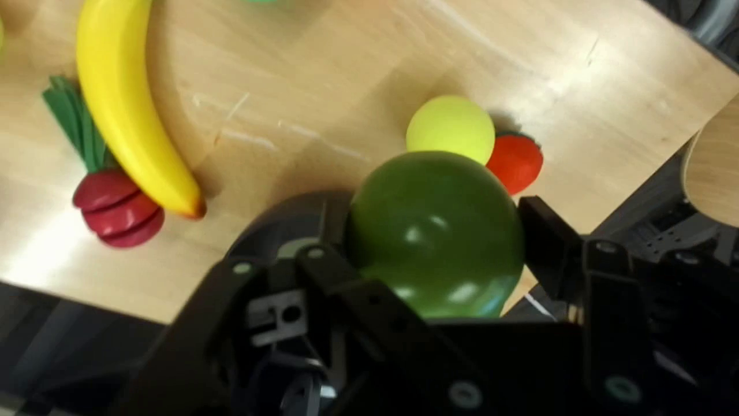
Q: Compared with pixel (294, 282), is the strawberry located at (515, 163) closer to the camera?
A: No.
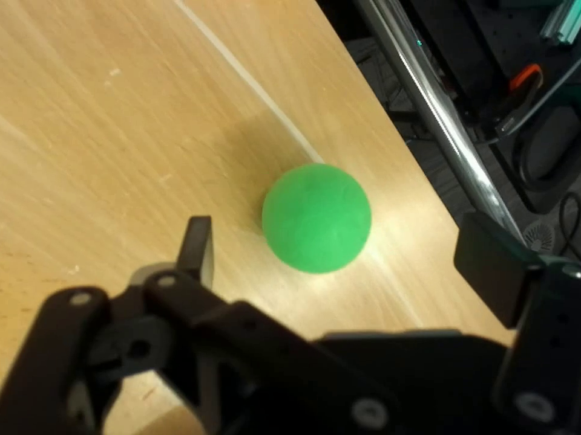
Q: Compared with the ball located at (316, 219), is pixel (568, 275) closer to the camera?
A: Yes.
